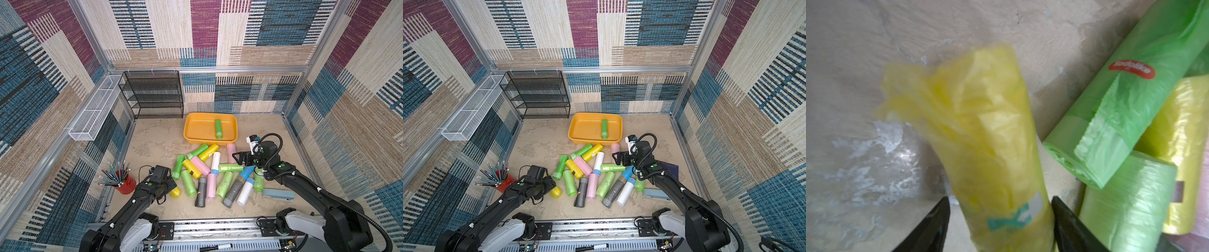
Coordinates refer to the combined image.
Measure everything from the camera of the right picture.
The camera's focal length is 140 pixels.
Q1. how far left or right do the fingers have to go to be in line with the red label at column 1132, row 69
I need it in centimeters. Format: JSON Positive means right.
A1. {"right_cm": 8.5}

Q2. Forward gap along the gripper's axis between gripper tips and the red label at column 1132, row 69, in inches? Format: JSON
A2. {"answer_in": 1.3}

